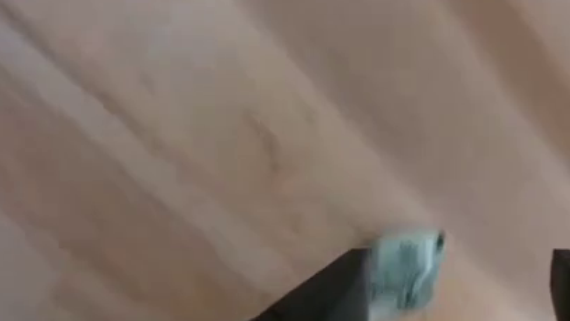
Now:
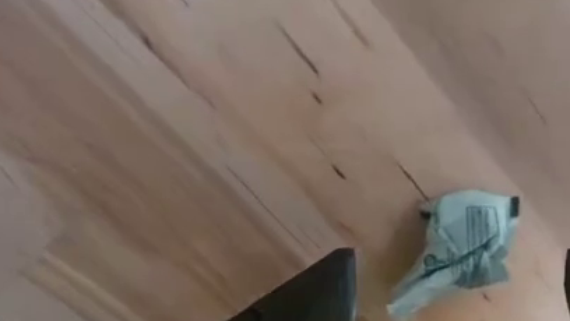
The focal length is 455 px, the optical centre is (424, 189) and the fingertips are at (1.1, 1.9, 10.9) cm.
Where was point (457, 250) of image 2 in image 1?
[394, 279]
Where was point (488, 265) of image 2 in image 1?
[418, 292]
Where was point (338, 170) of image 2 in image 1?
[294, 220]
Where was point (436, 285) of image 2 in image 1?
[378, 310]
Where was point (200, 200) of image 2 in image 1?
[179, 250]
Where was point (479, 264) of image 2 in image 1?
[411, 291]
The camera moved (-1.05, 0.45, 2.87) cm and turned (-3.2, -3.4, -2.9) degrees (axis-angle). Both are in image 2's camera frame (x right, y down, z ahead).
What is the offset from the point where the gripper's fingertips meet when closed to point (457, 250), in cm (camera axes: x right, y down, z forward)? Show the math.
Match in image 1: (394, 279)
Lens distortion: small
With the camera's turn undone = (394, 279) rotated by (3.2, 3.4, 2.9) degrees = (417, 252)
Shift in x = 417 - 457 = -40 px
Pixels from centre = 417 - 424 = -7 px
Depth = (focal length * move right - pixels from centre * move ahead) / shift = (455 * (-1.05) - (-7) * 2.87) / (-40) = (-477.75 - (-20.09)) / (-40) = -457.66 / (-40) = 11.4 cm
Right of the camera = (x - centre x) * depth / focal length = (457 - 424) * 11.4 / 455 = 0.8 cm
Down from the camera = (y - centre y) * depth / focal length = (250 - 189) * 11.4 / 455 = 1.5 cm
Offset = (right, down, depth) - fingertips = (0.8, 1.5, 11.4) - (1.1, 1.9, 10.9) = (-0.3, -0.4, 0.5) cm
If I closed now, would that point be between the fingertips? maybe
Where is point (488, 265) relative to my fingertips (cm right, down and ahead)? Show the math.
Match in image 1: (418, 292)
Lens distortion: small
With the camera's turn undone = (418, 292) rotated by (3.2, 3.4, 2.9) degrees = (440, 266)
Shift in x = 440 - 488 = -48 px
Pixels from centre = 440 - 424 = 16 px
Depth = (focal length * move right - pixels from centre * move ahead) / shift = (455 * (-1.05) - 16 * 2.87) / (-48) = (-477.75 - 45.92) / (-48) = -523.67 / (-48) = 10.9 cm
Right of the camera = (x - centre x) * depth / focal length = (488 - 424) * 10.9 / 455 = 1.5 cm
Down from the camera = (y - centre y) * depth / focal length = (265 - 189) * 10.9 / 455 = 1.8 cm
Offset = (right, down, depth) - fingertips = (1.5, 1.8, 10.9) - (1.1, 1.9, 10.9) = (0.4, -0.1, 0.0) cm
If I closed now, would that point be between the fingertips? yes
